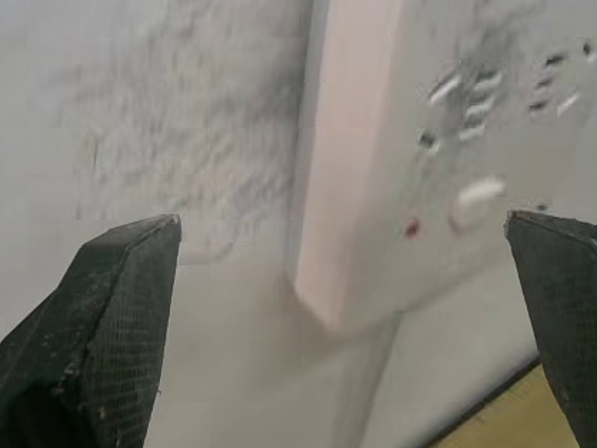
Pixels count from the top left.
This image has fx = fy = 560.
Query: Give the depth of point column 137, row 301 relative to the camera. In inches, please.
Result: 3.2
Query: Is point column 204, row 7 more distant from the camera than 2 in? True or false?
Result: True
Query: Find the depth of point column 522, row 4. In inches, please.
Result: 4.7
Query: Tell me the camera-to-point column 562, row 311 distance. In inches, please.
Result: 3.4
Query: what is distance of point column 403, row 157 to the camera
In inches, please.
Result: 5.0
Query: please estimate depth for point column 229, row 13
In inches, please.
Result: 4.6
